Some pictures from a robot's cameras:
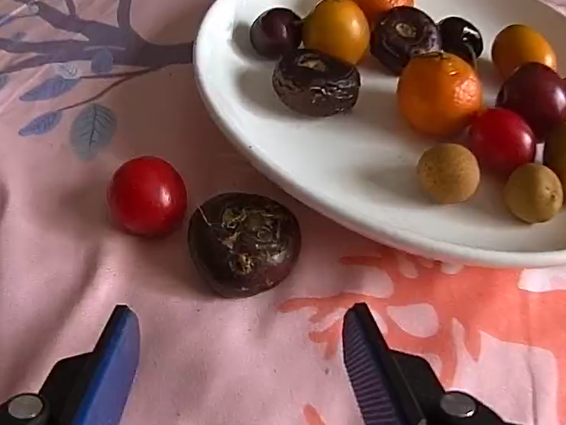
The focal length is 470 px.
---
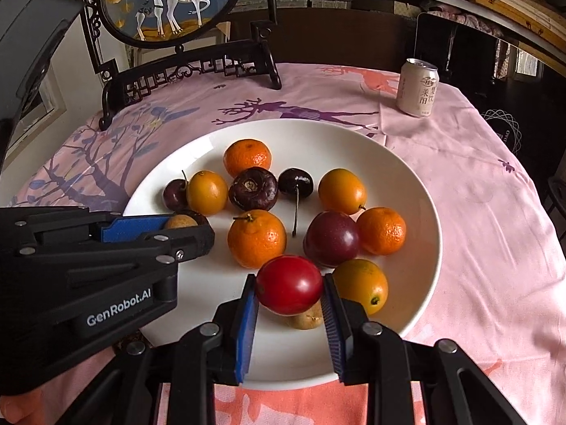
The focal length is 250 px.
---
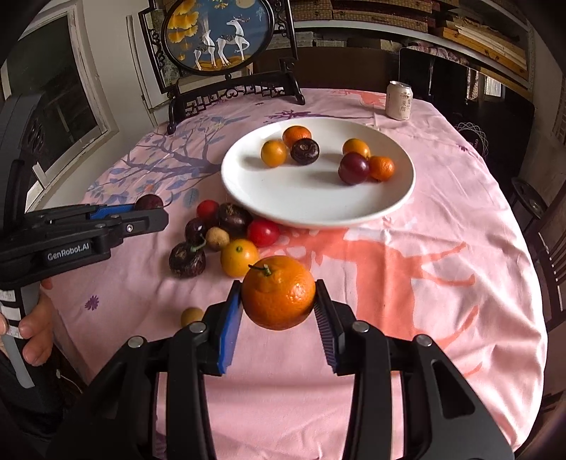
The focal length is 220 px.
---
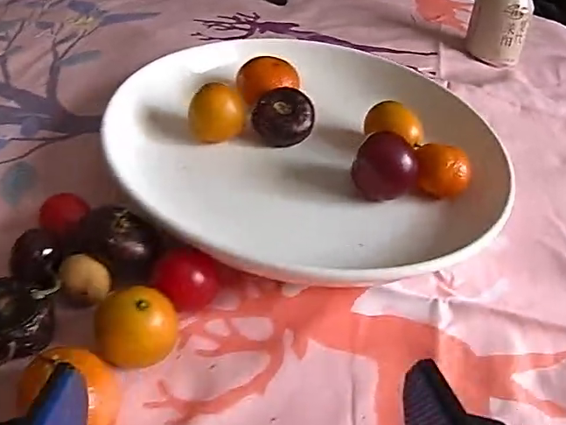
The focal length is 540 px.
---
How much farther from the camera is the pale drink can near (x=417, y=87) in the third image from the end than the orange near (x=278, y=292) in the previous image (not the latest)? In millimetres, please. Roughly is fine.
222 millimeters
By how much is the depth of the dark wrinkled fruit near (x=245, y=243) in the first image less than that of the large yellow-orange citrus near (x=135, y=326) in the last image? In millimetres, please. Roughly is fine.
49 millimeters
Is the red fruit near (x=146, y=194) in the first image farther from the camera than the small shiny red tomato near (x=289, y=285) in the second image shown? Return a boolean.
true
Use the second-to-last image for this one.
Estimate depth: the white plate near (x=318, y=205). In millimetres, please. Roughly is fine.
245 millimeters
